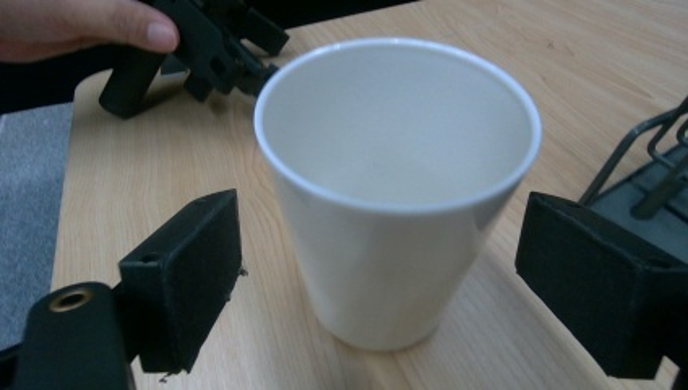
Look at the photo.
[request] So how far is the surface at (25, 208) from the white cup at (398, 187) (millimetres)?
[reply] 1320 millimetres
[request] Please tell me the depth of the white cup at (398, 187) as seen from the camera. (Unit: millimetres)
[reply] 144 millimetres
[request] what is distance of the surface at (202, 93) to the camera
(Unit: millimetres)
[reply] 239 millimetres
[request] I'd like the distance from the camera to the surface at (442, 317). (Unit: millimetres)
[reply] 158 millimetres
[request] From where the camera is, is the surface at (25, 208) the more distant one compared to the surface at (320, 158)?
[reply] yes
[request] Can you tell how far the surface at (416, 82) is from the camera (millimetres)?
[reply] 119 millimetres
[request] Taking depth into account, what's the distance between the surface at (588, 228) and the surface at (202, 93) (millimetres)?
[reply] 234 millimetres
